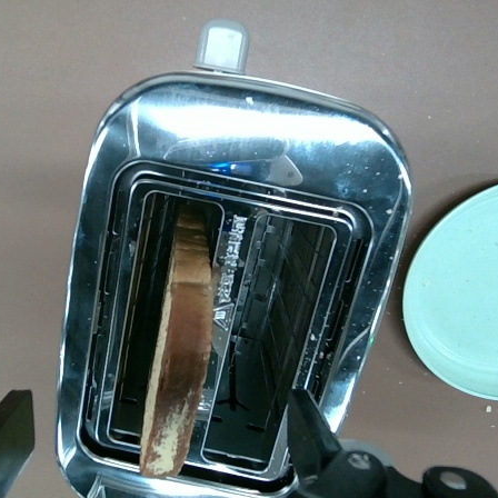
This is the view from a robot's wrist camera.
[request] If this image were spun half a turn, would the gripper appear right of the toaster?
[reply] Yes
[request] Does the right side of the frame lie nearer to the blue plate near (x=472, y=281) than the left side does?
[reply] Yes
